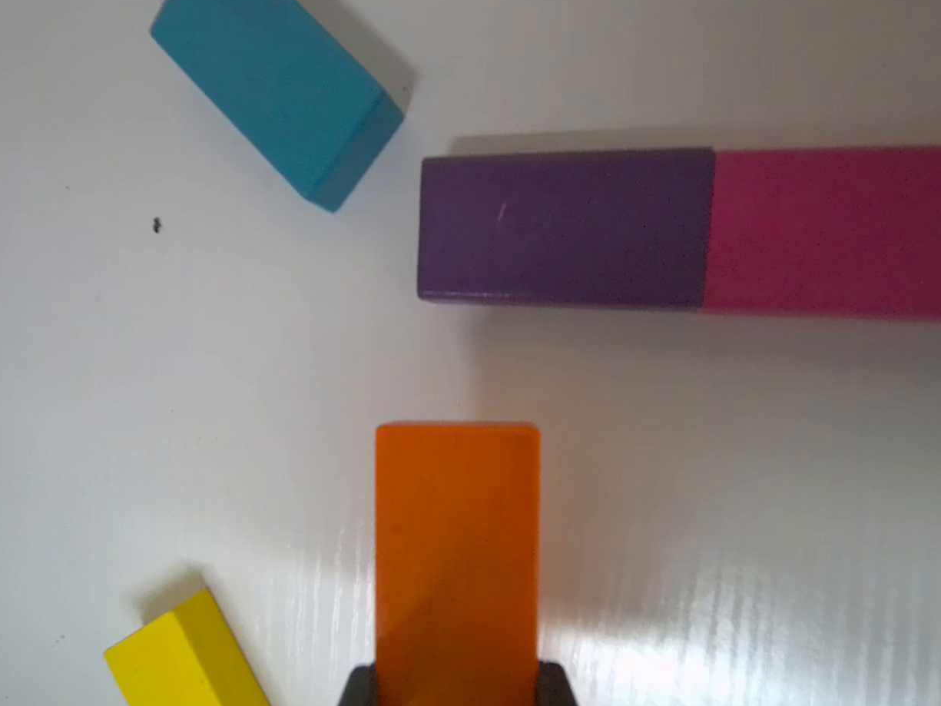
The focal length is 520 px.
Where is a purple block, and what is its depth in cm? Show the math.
Pixel: (564, 230)
Endpoints: (420, 222), (710, 229)
Size in the image = sqrt((710 - 420)**2 + (229 - 222)**2) = 290 px
Physical size ~ 6.0 cm
Depth = focal length * physical size / size in the image = 520 * 6.0 / 290 = 10.8 cm
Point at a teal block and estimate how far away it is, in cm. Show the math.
Pixel: (277, 77)
Endpoints: (229, 117), (321, 25)
Size in the image = sqrt((321 - 229)**2 + (117 - 25)**2) = 130 px
Physical size ~ 3.0 cm
Depth = focal length * physical size / size in the image = 520 * 3.0 / 130 = 12.0 cm
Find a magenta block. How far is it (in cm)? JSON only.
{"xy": [890, 233], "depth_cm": 9.7}
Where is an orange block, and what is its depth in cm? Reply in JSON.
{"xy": [457, 548], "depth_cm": 8.4}
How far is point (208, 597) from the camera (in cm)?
15.2
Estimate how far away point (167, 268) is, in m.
0.147
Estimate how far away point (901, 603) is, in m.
0.114
